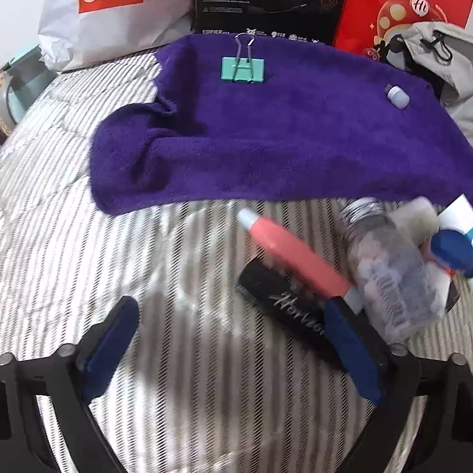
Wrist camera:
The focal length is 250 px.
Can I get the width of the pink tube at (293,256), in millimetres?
about 16 mm
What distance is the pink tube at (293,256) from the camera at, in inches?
about 5.1 in
